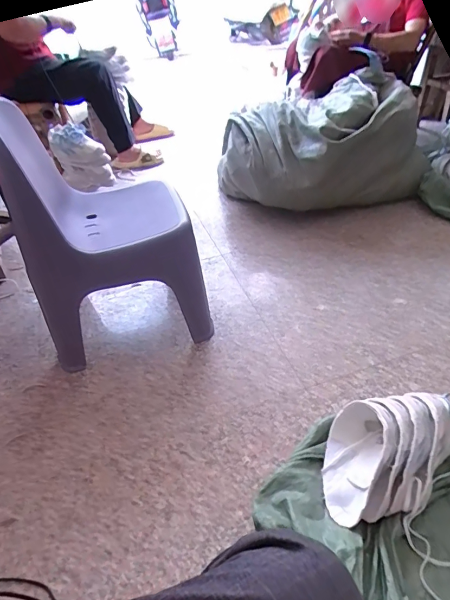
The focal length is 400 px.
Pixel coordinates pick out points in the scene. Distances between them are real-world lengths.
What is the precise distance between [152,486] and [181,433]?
0.125 metres

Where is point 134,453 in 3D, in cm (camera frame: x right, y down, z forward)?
(-19.3, 32.5, 85.8)

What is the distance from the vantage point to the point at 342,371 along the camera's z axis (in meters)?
1.009

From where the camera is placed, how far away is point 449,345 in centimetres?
107.1

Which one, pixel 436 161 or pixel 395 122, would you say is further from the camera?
pixel 436 161

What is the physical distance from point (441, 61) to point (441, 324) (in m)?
1.882

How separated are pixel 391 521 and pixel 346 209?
1.203 metres

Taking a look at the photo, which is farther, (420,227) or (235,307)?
(420,227)

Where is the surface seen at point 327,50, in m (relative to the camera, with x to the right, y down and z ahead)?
(0.489, -1.186, 1.924)

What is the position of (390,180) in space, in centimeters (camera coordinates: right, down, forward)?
(65.5, -47.3, 159.9)

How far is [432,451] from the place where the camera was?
725 millimetres

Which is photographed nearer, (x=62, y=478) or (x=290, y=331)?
(x=62, y=478)

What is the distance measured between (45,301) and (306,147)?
998 mm

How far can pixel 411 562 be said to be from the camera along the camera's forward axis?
680 millimetres

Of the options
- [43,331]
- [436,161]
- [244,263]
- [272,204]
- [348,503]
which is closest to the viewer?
[348,503]

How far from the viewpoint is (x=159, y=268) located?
38.91 inches

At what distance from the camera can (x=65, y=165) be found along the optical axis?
145.9 cm

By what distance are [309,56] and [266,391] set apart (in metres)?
1.866

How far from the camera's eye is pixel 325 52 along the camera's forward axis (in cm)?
194.1

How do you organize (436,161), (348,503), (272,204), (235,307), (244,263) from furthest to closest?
(436,161) → (272,204) → (244,263) → (235,307) → (348,503)

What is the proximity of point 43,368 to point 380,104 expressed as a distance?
1.481m

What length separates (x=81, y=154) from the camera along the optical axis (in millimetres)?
1457

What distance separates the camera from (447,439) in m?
0.741
